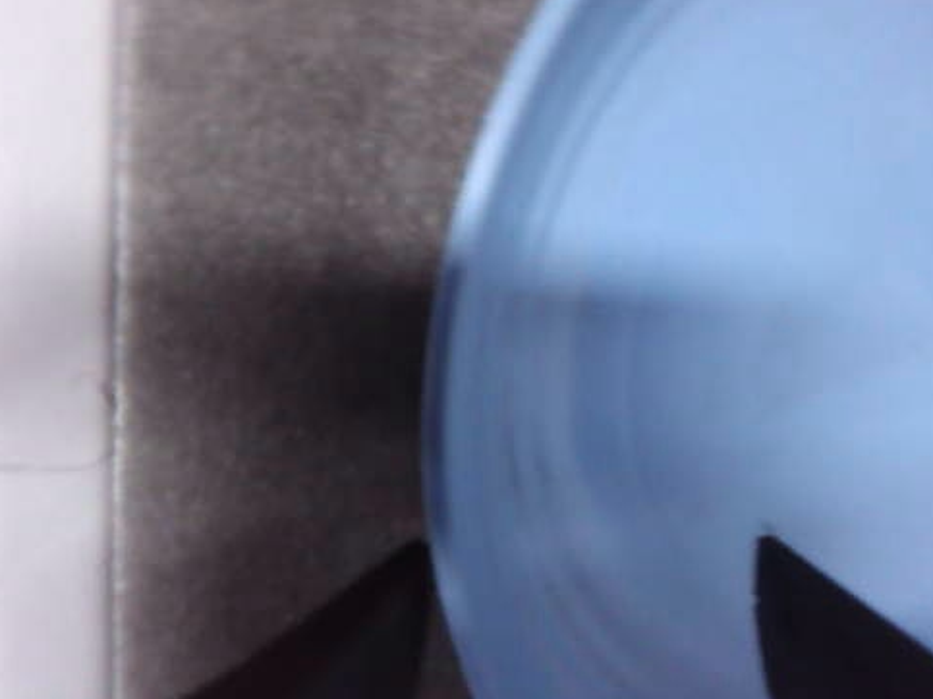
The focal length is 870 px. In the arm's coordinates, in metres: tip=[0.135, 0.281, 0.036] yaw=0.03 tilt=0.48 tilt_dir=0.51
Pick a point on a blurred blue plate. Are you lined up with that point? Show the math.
Blurred blue plate: at (827, 284)
Going straight down, the gripper lands at: (561, 539)
Offset right in the image ≈ 0.048 m
Offset up in the image ≈ 0.040 m
Image right, in the arm's axes = (cos(yaw), sin(yaw)) = (cos(0.03), sin(0.03)) = (1.000, 0.030)
Image up, in the arm's axes = (-sin(yaw), cos(yaw)) = (-0.030, 1.000)
Move = offset right × image right + offset up × image up = 0.048 × (1.000, 0.030) + 0.040 × (-0.030, 1.000) = (0.047, 0.041) m
Goal = tip + move = (0.135, 0.281) + (0.047, 0.041) = (0.182, 0.322) m
Distance to move = √(0.047² + 0.041²) = 0.062 m
Lined up (within 0.02 m)? 0.062 ≥ 0.02, so no
